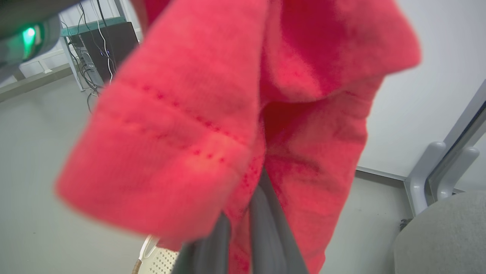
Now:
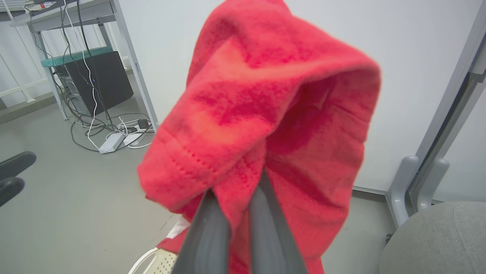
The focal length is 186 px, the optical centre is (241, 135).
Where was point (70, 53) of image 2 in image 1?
[85, 22]
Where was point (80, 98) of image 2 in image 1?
[95, 70]
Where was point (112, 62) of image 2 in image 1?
[126, 33]
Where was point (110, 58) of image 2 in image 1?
[124, 29]
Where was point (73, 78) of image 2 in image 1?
[87, 49]
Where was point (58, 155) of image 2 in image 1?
[76, 125]
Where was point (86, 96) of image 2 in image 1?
[101, 67]
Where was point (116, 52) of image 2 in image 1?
[129, 23]
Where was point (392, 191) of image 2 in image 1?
[412, 177]
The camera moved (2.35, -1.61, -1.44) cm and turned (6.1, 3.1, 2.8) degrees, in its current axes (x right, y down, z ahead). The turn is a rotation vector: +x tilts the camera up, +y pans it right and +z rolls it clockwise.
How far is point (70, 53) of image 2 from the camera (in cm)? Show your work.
Match in image 1: (85, 22)
Lens distortion: too large to triangulate
Depth by eye: about 131.6 cm
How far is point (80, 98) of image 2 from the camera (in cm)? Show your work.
Match in image 1: (95, 70)
Lens distortion: small
Without the rotation = (95, 70) rotated by (-6.1, -3.1, -2.8) degrees = (80, 97)
Shift in y = 97 - 98 = -1 px, too small to triangulate
Depth by eye: about 147.7 cm
